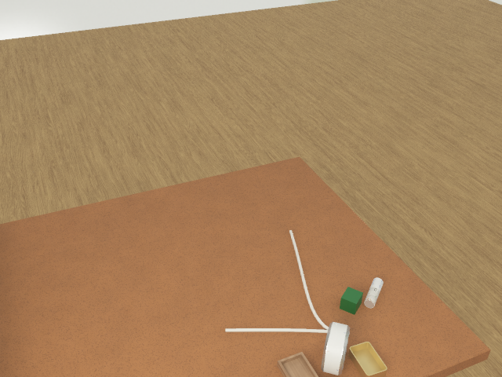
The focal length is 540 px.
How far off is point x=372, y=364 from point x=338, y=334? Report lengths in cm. 10.8
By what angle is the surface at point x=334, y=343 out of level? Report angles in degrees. 31
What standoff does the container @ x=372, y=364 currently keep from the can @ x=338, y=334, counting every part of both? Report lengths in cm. 0.5
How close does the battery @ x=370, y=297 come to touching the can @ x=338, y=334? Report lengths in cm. 11.7
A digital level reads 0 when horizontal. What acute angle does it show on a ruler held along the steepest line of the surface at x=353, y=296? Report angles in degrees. 0
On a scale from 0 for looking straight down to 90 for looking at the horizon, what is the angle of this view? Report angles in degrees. 56
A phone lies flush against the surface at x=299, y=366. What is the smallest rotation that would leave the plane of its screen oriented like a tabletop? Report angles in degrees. 0
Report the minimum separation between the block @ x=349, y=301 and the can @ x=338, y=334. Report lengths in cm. 8.5
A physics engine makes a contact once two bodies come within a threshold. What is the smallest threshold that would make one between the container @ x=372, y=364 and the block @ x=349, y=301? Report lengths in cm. 8.0
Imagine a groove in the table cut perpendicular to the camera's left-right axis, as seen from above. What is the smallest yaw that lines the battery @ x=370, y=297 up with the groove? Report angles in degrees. 25
